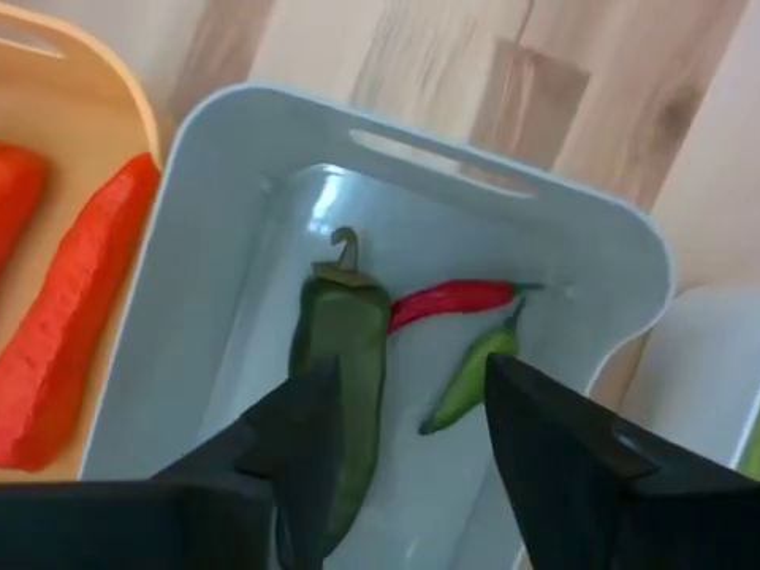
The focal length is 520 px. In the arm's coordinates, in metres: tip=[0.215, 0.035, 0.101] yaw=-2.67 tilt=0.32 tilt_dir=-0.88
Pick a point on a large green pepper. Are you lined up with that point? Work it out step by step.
Large green pepper: at (341, 330)
Going straight down, the gripper lands at: (410, 326)
Gap right in the image ≈ -0.026 m
Gap up in the image ≈ 0.002 m
Image right, in the arm's axes = (cos(yaw), sin(yaw)) = (cos(-2.67), sin(-2.67)) = (-0.891, -0.454)
Image up, in the arm's axes = (-sin(yaw), cos(yaw)) = (0.454, -0.891)
Move = gap right × image right + gap up × image up = -0.026 × (-0.891, -0.454) + 0.002 × (0.454, -0.891) = (0.024, 0.010) m
Goal = tip + move = (0.215, 0.035) + (0.024, 0.010) = (0.239, 0.045) m
Length of the move = √(0.024² + 0.010²) = 0.026 m
Lined up (within 0.02 m)? 0.026 ≥ 0.02, so no
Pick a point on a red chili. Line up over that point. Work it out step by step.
Red chili: at (461, 295)
Going straight down, the gripper lands at: (410, 326)
Gap right in the image ≈ 0.020 m
Gap up in the image ≈ 0.013 m
Image right, in the arm's axes = (cos(yaw), sin(yaw)) = (cos(-2.67), sin(-2.67)) = (-0.891, -0.454)
Image up, in the arm's axes = (-sin(yaw), cos(yaw)) = (0.454, -0.891)
Move = gap right × image right + gap up × image up = 0.020 × (-0.891, -0.454) + 0.013 × (0.454, -0.891) = (-0.012, -0.021) m
Goal = tip + move = (0.215, 0.035) + (-0.012, -0.021) = (0.203, 0.014) m
Length of the move = √((-0.012)² + (-0.021)²) = 0.024 m
Already lined up (within 0.02 m)? 0.024 ≥ 0.02, so no
